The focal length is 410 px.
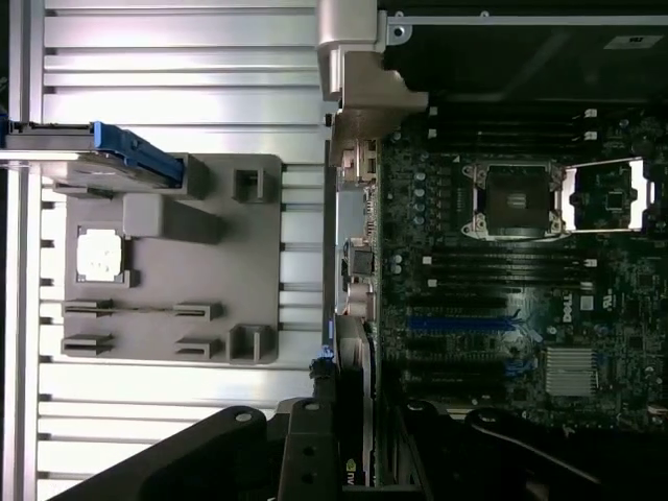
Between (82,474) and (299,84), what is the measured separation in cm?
45.6

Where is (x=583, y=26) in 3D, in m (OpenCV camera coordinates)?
(0.149, -0.136, 0.240)

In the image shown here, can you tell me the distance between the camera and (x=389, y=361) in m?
0.39

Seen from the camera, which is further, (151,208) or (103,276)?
(103,276)

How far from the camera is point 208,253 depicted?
1.334 ft

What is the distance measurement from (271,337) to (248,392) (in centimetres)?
6.2

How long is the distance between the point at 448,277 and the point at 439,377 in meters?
0.10

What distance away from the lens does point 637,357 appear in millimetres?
377

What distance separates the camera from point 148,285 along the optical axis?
0.41 m

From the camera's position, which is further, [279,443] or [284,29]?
[284,29]

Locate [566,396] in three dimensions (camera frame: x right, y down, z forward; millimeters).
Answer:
(217, 131, 378)

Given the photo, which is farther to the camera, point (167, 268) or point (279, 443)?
point (167, 268)

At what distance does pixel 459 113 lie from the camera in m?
0.39

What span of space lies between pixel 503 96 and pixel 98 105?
15.81 inches

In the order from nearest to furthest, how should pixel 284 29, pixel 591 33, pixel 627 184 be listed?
pixel 591 33 < pixel 627 184 < pixel 284 29

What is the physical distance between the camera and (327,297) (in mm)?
399

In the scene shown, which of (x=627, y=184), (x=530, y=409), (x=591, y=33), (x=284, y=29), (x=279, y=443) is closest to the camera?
(x=279, y=443)

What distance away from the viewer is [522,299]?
0.38 meters

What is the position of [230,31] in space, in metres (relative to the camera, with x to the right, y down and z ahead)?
(-0.104, -0.226, 0.412)

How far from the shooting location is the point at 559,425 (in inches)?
14.99

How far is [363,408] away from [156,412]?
356 mm

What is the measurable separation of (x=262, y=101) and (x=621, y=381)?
435mm

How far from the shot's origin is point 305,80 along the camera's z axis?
40.7 centimetres
